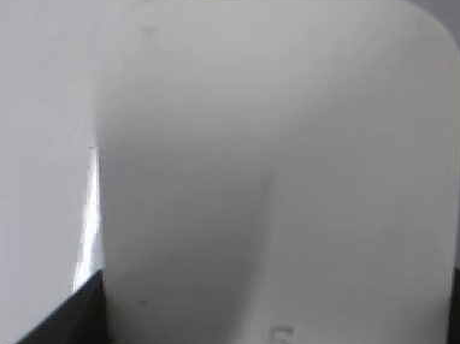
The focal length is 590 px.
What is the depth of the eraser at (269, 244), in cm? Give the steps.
True size ≈ 5.8 cm
Edge pixels: (104, 244), (454, 244)
Size in the image = 454 - 104 = 350 px
Depth = focal length × true size / size in the image = 590 × 5.8 / 350 = 9.8 cm
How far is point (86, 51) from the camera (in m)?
0.141
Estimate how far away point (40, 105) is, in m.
0.150
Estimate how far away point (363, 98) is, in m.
0.091
